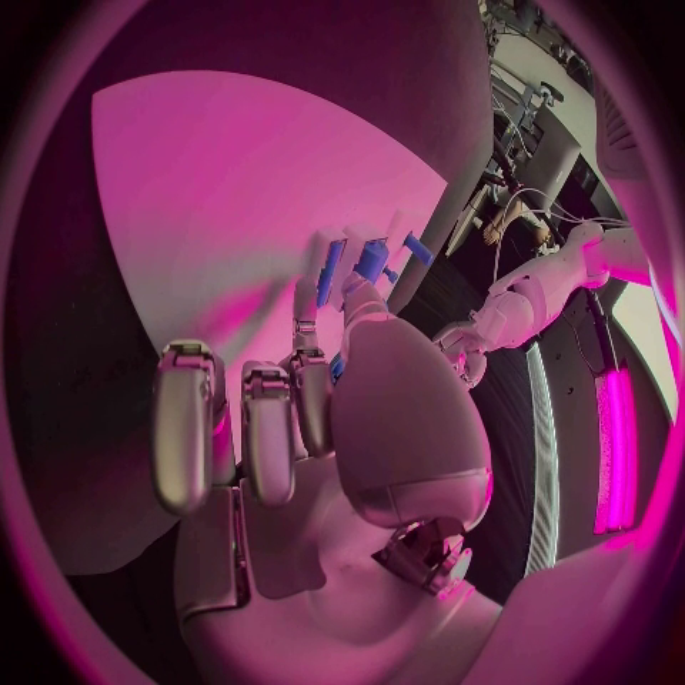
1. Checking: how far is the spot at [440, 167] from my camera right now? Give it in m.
I'd estimate 0.197 m.
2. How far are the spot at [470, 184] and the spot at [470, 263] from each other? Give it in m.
Estimated: 2.109 m.
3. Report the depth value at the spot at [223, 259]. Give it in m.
The camera is 0.082 m from the spot at [223, 259].
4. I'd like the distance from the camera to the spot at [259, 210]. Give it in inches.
Somewhere near 3.2 in.
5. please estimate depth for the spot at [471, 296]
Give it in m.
1.969 m, roughly.
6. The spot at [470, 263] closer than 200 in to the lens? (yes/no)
Yes
